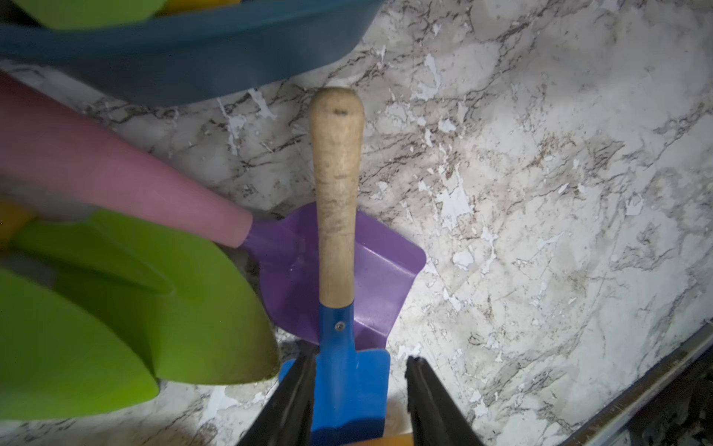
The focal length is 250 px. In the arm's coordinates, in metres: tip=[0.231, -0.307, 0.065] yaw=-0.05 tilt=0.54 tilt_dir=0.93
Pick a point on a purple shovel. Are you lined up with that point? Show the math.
Purple shovel: pixel (72, 158)
Spot straight below the gripper: (338, 332)
Offset right in the picture ≈ -0.085 m
Offset up in the picture ≈ 0.070 m
Picture right, in the arm's axes = (cos(yaw), sin(yaw)) = (cos(-0.05), sin(-0.05)) = (0.999, -0.050)
Picture up, in the arm's axes = (-sin(yaw), cos(yaw)) = (0.050, 0.999)
Move = offset right × picture right + offset up × picture up = -0.085 × (0.999, -0.050) + 0.070 × (0.050, 0.999) = (-0.081, 0.074) m
Target = tip + move = (0.231, -0.307) + (-0.081, 0.074) = (0.150, -0.233) m
Distance to move = √((-0.081)² + 0.074²) = 0.110 m
Lined up (within 0.02 m)? 0.110 ≥ 0.02, so no
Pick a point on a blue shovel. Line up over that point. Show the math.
Blue shovel: pixel (352, 374)
Spot straight below the gripper: (338, 332)
Offset right in the picture ≈ 0.009 m
Offset up in the picture ≈ -0.026 m
Picture right, in the arm's axes = (cos(yaw), sin(yaw)) = (cos(-0.05), sin(-0.05)) = (0.999, -0.050)
Picture up, in the arm's axes = (-sin(yaw), cos(yaw)) = (0.050, 0.999)
Move = offset right × picture right + offset up × picture up = 0.009 × (0.999, -0.050) + (-0.026) × (0.050, 0.999) = (0.008, -0.026) m
Target = tip + move = (0.231, -0.307) + (0.008, -0.026) = (0.239, -0.333) m
Distance to move = √(0.008² + (-0.026)²) = 0.027 m
Already lined up (within 0.02 m)? 0.027 ≥ 0.02, so no
